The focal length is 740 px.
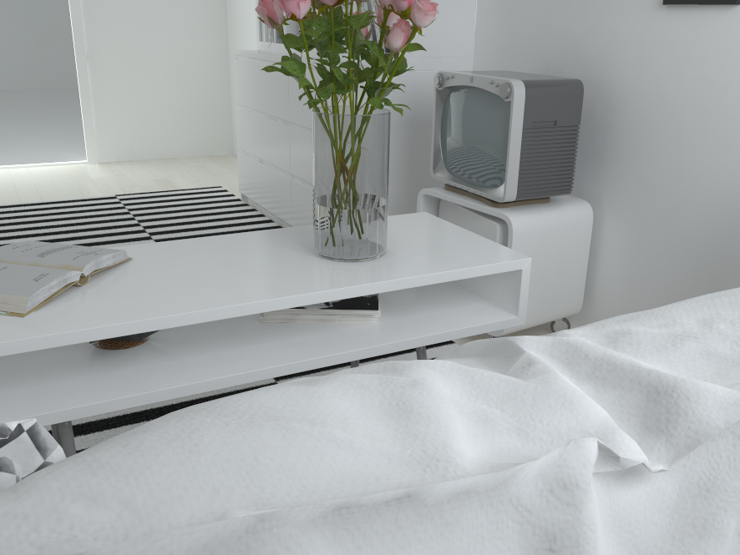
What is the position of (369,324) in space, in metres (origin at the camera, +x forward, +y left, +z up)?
(1.61, 0.00, -0.10)

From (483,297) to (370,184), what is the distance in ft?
1.45

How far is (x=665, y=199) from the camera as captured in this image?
83.4 inches

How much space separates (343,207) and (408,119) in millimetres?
1352

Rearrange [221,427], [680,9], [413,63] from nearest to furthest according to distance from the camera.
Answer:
[221,427] → [680,9] → [413,63]

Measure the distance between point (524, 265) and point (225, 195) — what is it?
9.91ft

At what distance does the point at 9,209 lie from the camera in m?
3.97

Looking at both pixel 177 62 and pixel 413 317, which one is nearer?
pixel 413 317

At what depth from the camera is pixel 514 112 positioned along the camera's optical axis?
6.79ft

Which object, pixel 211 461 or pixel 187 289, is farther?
pixel 187 289

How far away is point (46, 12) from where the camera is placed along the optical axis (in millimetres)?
9786

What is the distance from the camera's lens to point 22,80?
989 centimetres

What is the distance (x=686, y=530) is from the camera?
30cm

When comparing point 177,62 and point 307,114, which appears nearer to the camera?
point 307,114

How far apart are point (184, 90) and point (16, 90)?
18.1ft

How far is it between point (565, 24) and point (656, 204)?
2.22 ft

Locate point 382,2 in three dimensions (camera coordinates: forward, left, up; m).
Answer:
(1.54, -0.03, 0.57)

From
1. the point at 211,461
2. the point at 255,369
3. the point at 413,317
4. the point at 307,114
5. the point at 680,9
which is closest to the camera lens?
the point at 211,461

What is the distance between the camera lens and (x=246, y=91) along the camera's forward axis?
389cm

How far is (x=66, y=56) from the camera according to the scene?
33.0 feet

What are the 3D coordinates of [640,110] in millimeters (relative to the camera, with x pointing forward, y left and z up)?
(2160, -792, 489)

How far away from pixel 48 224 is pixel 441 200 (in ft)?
7.19

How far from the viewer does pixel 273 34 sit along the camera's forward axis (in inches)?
152
